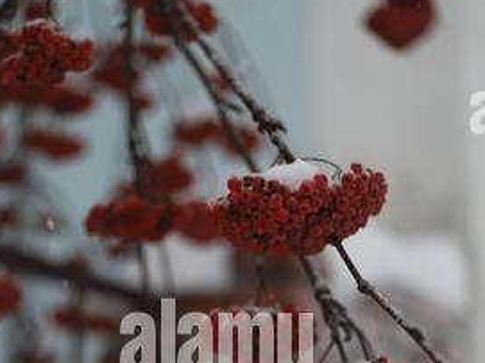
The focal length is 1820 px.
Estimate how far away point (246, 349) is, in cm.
108.7
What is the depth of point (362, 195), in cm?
102.0
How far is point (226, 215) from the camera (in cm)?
102.7
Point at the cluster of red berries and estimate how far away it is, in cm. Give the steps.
Position in the image: (297, 208)
Edge pixels: (217, 220), (385, 195)
Apparent span = √((385 - 217)² + (220 - 195)²) = 170 px
Physical span ≈ 9.5 cm
Distance from the camera = focal length · physical span / apparent span = 1820 · 9.5 / 170 = 101.7 cm
